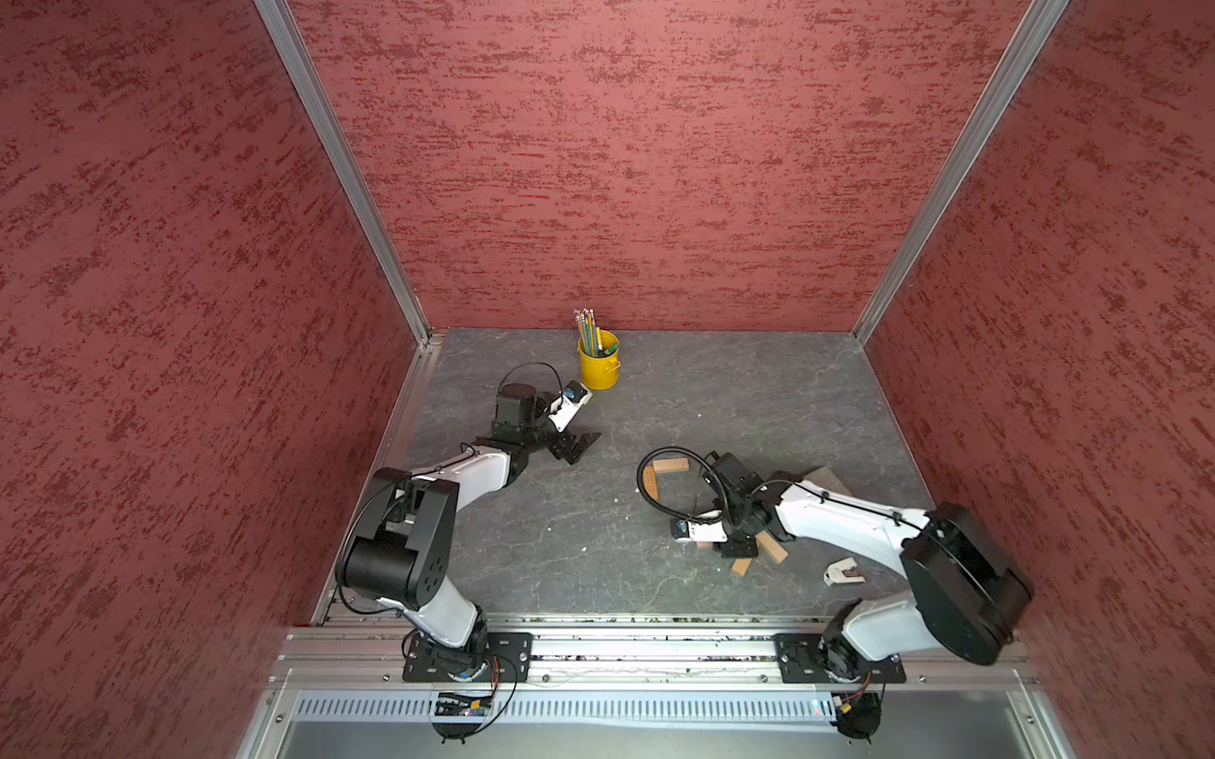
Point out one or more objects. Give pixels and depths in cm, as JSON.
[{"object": "bundle of coloured pencils", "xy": [590, 334], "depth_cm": 104.4}, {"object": "small white plastic clip", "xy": [844, 571], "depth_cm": 83.2}, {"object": "yellow metal pencil bucket", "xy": [599, 374], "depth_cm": 107.7}]
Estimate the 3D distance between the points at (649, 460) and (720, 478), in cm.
11.8
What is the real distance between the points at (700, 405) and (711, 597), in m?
0.43
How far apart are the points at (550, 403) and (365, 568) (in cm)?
42.8
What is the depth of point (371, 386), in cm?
103.0
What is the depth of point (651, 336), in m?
1.24
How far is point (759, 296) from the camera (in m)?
1.18
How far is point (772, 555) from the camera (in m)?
0.86
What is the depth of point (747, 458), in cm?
101.8
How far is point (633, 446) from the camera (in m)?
1.02
